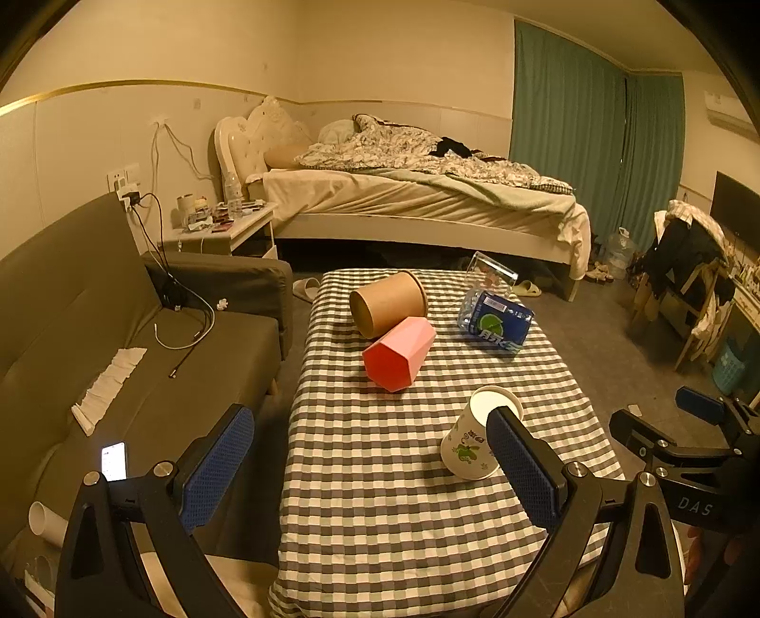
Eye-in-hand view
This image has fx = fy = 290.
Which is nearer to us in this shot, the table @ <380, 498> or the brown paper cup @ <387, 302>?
Of the table and the brown paper cup @ <387, 302>, the one in front from the camera's view is the table.
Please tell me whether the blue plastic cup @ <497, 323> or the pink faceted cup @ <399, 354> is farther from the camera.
Comparing how far the blue plastic cup @ <497, 323> and the pink faceted cup @ <399, 354> are from the camera, the farther is the blue plastic cup.
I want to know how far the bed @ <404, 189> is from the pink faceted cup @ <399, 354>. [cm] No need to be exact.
The bed and the pink faceted cup @ <399, 354> sit about 124cm from each other.
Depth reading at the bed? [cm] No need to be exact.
Along the camera's viewing axis, the bed is 133cm out.
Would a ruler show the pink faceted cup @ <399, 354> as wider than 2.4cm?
yep
